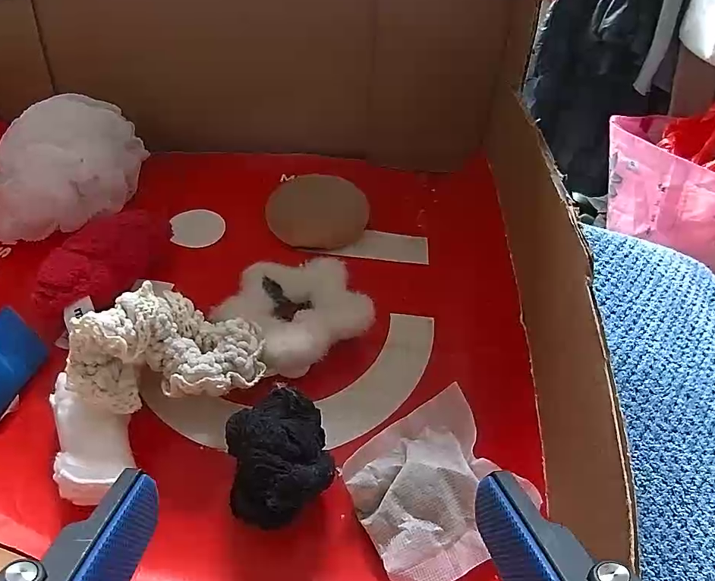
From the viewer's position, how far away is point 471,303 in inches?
8.22

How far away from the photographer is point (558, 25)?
750 millimetres

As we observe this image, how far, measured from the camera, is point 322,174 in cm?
27.4

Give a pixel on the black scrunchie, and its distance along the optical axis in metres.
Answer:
[280, 460], 0.125 metres

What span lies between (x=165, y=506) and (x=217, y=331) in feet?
0.213

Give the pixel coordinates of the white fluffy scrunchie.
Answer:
[294,315]

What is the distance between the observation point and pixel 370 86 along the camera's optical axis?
0.248 m

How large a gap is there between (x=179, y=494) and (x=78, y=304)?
86 millimetres

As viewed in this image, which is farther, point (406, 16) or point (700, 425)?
point (406, 16)

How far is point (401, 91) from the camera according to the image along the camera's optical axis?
24.8cm

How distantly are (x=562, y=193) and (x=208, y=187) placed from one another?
7.61 inches

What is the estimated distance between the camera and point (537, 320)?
160 mm

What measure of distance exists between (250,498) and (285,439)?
0.022m

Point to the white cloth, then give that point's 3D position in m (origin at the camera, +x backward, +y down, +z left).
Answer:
(89,443), at (-0.129, 0.048, 0.087)

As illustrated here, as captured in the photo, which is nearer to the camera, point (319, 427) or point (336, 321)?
point (319, 427)

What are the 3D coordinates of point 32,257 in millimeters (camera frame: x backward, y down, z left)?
(-213, -24, 176)

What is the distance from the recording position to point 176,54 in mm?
236

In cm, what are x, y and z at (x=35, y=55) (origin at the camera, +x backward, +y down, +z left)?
(-22.5, -16.3, 20.1)

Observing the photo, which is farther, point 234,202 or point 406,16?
point 234,202

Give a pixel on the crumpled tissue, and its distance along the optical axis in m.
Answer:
(420, 500), 0.136 m

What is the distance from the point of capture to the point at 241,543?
0.132 meters
